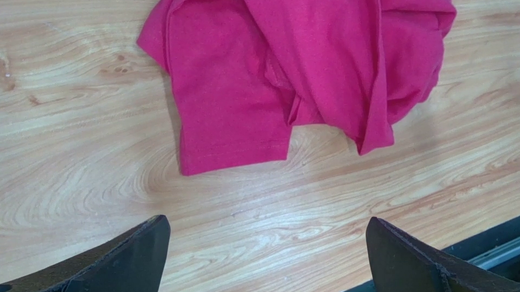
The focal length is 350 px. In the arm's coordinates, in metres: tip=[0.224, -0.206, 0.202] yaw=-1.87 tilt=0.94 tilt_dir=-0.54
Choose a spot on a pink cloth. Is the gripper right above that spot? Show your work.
Pink cloth: at (292, 54)
Spot straight below the gripper: (205, 207)
Offset right in the picture ≈ 0.066 m
Offset up in the picture ≈ 0.135 m
Picture right, in the arm's axes = (cos(yaw), sin(yaw)) = (cos(-1.87), sin(-1.87)) = (-0.295, -0.956)
Picture up, in the arm's axes = (-sin(yaw), cos(yaw)) = (0.956, -0.295)
Move = offset right * picture right + offset up * picture up = 0.066 * (-0.295, -0.956) + 0.135 * (0.956, -0.295) = (0.110, -0.103) m
New position = tip + move = (0.224, -0.206) + (0.110, -0.103) = (0.334, -0.309) m
Distance to move = sqrt(0.110^2 + (-0.103)^2) = 0.151 m
Lined up (within 0.02 m)? 0.151 >= 0.02, so no
